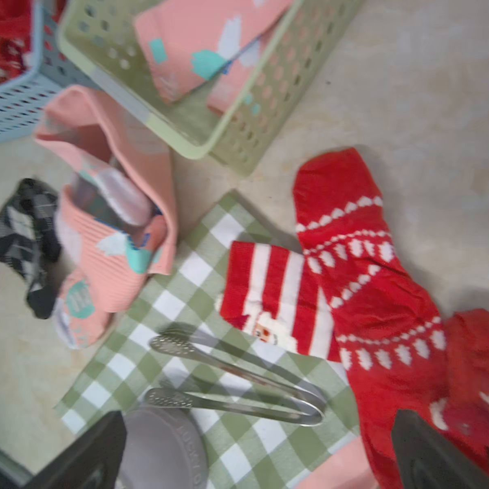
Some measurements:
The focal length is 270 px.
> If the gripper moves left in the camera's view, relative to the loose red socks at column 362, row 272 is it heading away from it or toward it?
away from it
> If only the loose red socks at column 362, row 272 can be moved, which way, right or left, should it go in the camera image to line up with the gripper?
left
